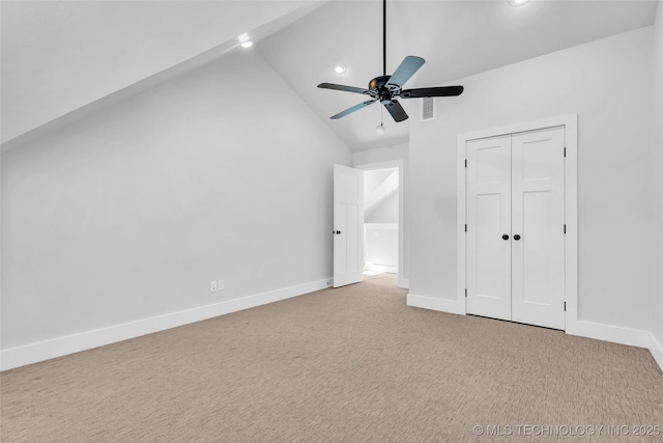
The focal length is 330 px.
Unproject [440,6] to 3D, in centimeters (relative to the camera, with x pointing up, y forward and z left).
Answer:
(204, 312, -104)

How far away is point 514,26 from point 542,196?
1.65 m

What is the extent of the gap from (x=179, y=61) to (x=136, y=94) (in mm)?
1090

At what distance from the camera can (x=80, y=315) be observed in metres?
2.78

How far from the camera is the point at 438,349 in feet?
9.00

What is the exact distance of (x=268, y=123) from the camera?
14.6 feet

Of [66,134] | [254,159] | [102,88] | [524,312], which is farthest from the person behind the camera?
[254,159]

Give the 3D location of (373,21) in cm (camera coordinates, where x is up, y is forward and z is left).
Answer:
(213, 347, -45)

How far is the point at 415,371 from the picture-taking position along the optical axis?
2326mm

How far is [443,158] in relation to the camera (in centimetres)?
395

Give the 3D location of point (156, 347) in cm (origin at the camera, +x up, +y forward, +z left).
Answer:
(-109, 283, 151)

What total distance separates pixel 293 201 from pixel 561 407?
146 inches

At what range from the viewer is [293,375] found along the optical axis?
2293 millimetres

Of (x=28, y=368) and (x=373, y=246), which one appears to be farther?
(x=373, y=246)

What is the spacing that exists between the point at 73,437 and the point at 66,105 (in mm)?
1917

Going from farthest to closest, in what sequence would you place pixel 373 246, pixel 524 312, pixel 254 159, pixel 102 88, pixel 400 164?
pixel 373 246
pixel 400 164
pixel 254 159
pixel 524 312
pixel 102 88

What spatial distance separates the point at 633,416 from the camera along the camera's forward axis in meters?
1.77

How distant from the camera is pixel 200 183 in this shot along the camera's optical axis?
3.66m

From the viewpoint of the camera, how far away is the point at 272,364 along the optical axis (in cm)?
246

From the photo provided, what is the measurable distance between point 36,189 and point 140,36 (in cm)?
152

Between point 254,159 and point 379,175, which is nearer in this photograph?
point 254,159

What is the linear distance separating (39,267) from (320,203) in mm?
3436

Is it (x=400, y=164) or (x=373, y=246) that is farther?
(x=373, y=246)
